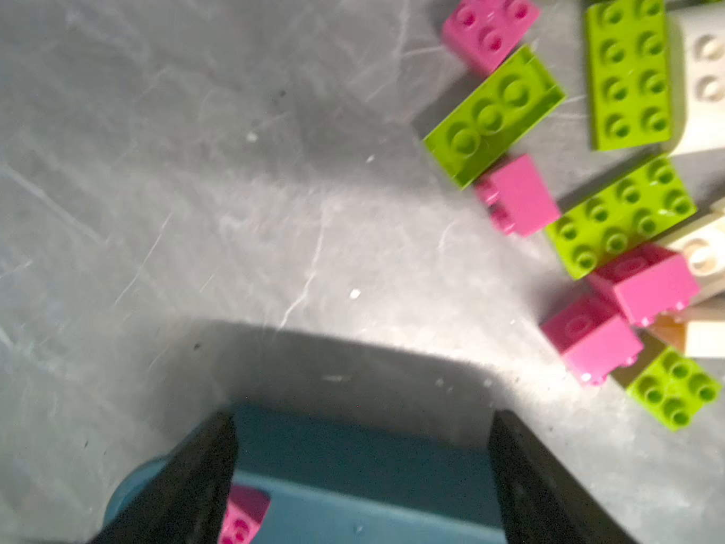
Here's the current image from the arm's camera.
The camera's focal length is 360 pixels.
1. If the gripper moved right, as seen from its wrist camera, would that carry it toward the magenta square brick near (646, 281)?
Yes.
2. When listing objects in order starting from the image's right edge, does the long lime green lego near (519, 95) come after or before the gripper?
Before.
3. From the camera's viewpoint, should the magenta square brick near (646, 281) be moved left or right to close the sideways gap to the long lime green lego near (519, 95)?
Left.
